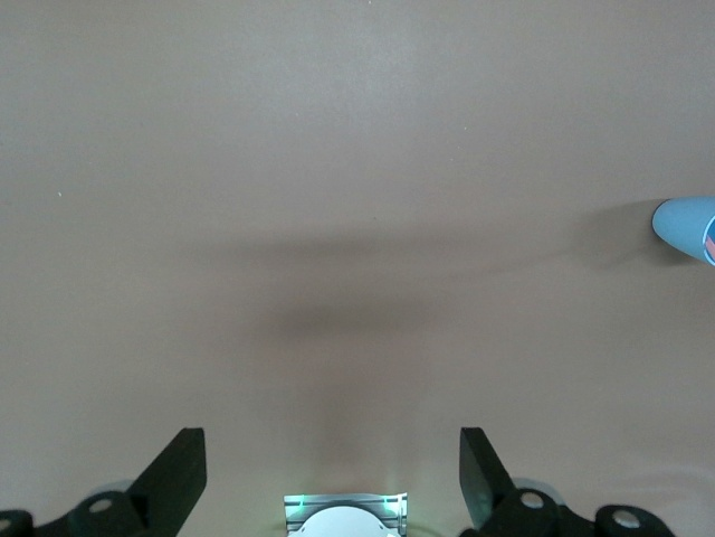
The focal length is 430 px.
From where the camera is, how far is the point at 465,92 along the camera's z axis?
49.9 centimetres

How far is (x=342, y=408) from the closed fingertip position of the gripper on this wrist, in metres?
0.491

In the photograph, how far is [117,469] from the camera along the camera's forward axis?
664 millimetres

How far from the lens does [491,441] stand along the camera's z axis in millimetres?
660

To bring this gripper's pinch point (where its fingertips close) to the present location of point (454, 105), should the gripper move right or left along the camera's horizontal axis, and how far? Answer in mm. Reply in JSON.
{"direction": "right", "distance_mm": 119}

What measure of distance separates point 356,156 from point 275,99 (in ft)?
0.373

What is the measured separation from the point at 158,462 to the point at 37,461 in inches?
28.49

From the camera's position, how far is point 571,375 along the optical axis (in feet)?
2.051

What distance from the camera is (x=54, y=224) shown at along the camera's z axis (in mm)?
538

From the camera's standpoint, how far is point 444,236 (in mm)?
554

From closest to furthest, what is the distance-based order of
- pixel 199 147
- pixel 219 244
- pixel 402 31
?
pixel 402 31 → pixel 199 147 → pixel 219 244

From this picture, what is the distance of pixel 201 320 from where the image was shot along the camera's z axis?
58.5cm

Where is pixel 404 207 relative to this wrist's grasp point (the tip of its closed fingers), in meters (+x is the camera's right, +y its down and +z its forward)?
(0.065, -0.144, 0.377)

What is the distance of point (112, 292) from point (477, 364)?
508mm

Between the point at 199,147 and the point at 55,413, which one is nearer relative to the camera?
the point at 199,147

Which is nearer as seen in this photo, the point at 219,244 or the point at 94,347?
the point at 219,244

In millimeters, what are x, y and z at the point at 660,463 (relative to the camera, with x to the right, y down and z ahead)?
(476, 302, 681)

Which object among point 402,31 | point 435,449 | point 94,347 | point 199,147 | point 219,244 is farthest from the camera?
point 435,449

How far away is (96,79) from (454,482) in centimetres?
73.7

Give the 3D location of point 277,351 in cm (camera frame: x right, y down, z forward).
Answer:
(-11.6, 10.9, 60.3)

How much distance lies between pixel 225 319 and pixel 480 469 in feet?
1.680

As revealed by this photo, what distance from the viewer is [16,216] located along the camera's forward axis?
53.4 cm

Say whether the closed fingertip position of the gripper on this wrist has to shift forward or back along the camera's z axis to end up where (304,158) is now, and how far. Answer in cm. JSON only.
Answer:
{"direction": "forward", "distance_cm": 35.5}

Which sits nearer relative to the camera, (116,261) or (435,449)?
(116,261)

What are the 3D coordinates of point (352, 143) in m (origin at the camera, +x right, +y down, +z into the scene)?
(-0.010, -0.154, 0.515)

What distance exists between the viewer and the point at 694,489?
0.700 meters

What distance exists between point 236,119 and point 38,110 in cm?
22.7
